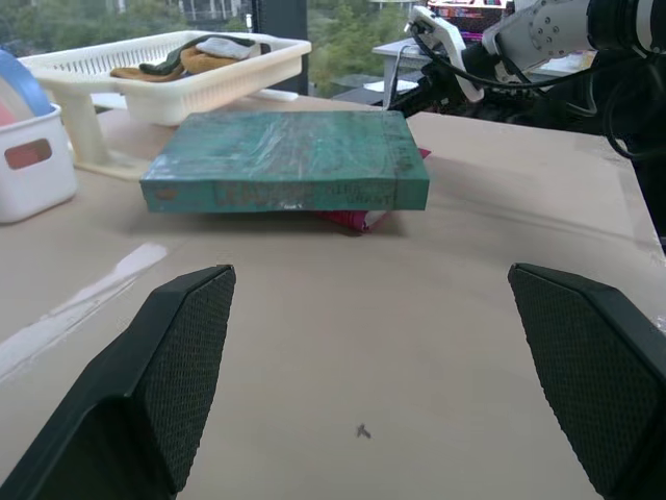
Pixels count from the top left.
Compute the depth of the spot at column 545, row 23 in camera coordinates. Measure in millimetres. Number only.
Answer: 370
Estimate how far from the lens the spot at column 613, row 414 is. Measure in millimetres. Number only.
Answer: 65
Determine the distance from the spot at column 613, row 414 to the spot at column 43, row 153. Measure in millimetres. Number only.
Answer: 426
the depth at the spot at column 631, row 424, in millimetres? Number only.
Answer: 62
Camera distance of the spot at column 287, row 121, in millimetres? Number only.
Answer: 439
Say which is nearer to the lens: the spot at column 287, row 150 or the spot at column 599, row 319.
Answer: spot at column 599, row 319
